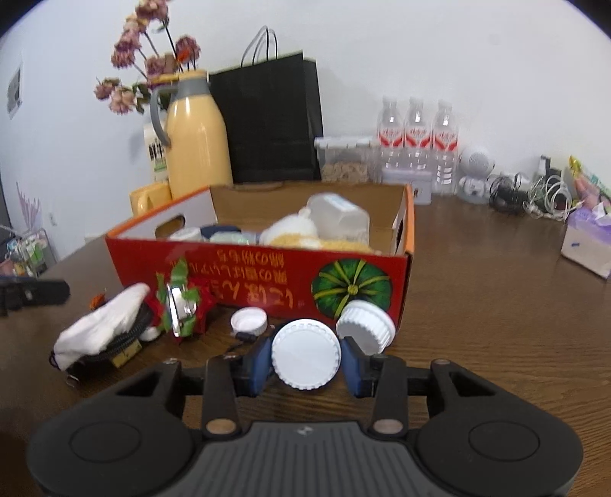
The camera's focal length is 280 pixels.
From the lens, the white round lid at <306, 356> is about 0.128 m away.
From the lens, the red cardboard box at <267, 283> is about 0.220 m away.
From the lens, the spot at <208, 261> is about 0.228 m away.
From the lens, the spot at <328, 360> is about 0.128 m away.
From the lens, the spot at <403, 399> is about 0.068 m away.
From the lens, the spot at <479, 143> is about 0.524 m away.
